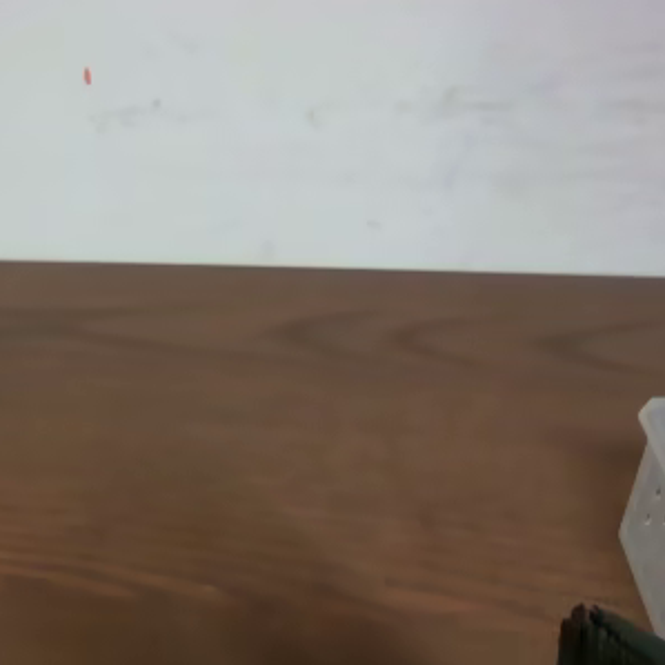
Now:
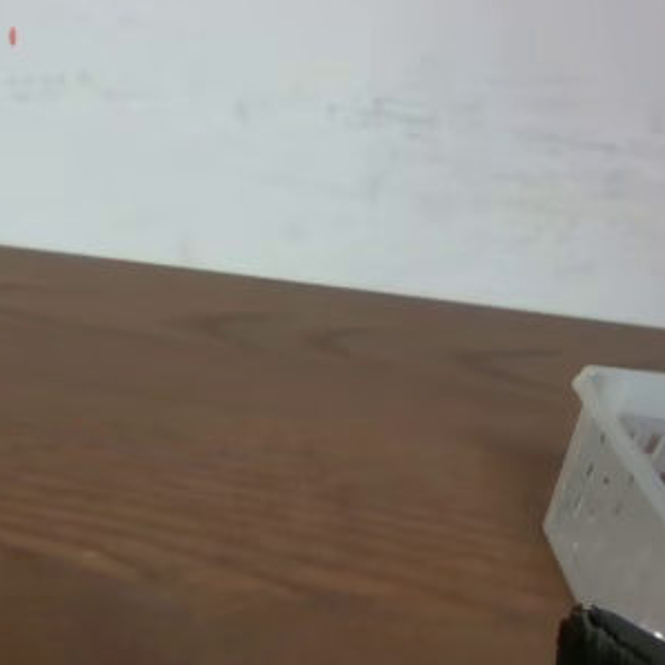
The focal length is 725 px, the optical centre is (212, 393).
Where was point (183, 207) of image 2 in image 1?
[262, 212]
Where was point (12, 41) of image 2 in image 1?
[87, 78]
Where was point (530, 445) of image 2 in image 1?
[612, 440]
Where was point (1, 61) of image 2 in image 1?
[77, 100]
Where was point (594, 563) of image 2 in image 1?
[660, 585]
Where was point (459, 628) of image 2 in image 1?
[534, 643]
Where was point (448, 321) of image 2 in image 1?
[533, 298]
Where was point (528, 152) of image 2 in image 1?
[609, 123]
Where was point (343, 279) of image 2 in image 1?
[425, 262]
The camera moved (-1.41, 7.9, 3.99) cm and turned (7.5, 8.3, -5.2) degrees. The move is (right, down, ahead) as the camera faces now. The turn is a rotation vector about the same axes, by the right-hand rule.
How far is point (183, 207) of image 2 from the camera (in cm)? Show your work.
Same point in image 1: (262, 212)
Lens distortion: small
Corrected for the turn = (262, 212) rotated by (-7.5, -8.3, 5.2) degrees = (168, 311)
Parallax in y = 311 - 207 = 104 px
Pixels from centre = 311 - 393 = -82 px
Depth = (focal length * move down - pixels from centre * move ahead) / parallax = (725 * 7.9 - (-82) * 3.99) / 104 = (5727.5 - (-327.18)) / 104 = 6054.68 / 104 = 58.2 cm
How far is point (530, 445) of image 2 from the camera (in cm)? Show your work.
Same point in image 1: (612, 440)
Lens distortion: small
Corrected for the turn = (612, 440) rotated by (-7.5, -8.3, 5.2) degrees = (481, 561)
Parallax in y = 561 - 445 = 116 px
Pixels from centre = 561 - 393 = 168 px
Depth = (focal length * move down - pixels from centre * move ahead) / parallax = (725 * 7.9 - 168 * 3.99) / 116 = (5727.5 - 670.32) / 116 = 5057.18 / 116 = 43.6 cm
